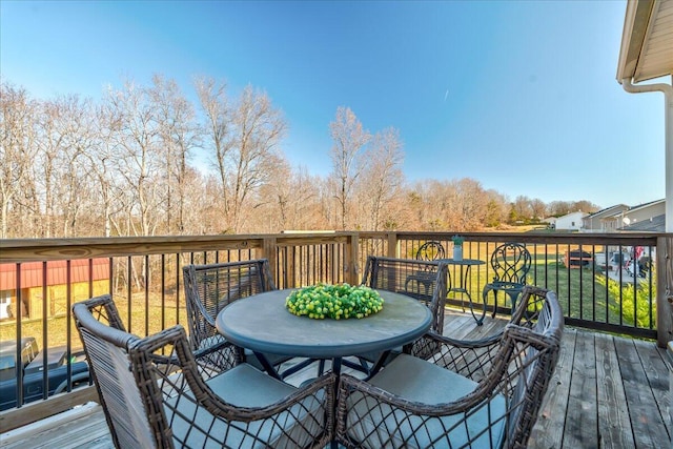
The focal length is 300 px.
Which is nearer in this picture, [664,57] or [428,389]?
[428,389]

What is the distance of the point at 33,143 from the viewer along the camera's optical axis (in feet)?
26.7

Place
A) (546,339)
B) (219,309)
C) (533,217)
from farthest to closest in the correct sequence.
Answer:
(533,217) → (219,309) → (546,339)

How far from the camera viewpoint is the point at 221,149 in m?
11.1

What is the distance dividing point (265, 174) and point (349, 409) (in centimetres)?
1121

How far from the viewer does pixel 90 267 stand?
2125 millimetres

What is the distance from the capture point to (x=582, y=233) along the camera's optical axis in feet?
11.1

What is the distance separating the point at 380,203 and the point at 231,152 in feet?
20.0

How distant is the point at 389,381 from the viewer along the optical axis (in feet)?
4.48

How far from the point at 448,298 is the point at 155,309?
347 inches

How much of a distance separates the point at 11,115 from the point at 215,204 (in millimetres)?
5551

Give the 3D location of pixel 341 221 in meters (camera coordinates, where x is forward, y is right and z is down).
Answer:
(12.19, 0.19, -0.13)

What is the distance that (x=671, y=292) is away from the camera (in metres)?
2.94

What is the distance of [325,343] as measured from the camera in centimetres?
115

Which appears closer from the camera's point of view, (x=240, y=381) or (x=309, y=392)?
(x=309, y=392)

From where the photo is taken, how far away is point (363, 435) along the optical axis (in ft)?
3.55

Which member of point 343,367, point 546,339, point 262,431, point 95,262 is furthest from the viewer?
point 95,262

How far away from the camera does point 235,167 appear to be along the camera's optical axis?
11.3m

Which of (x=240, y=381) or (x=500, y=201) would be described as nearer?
(x=240, y=381)

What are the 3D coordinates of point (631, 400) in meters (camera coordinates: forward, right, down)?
(2.08, 2.03, 1.21)

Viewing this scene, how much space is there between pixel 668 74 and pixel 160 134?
11931 mm

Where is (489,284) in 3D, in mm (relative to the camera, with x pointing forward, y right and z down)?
(3752, 1904, 746)

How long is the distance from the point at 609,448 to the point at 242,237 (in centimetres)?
285
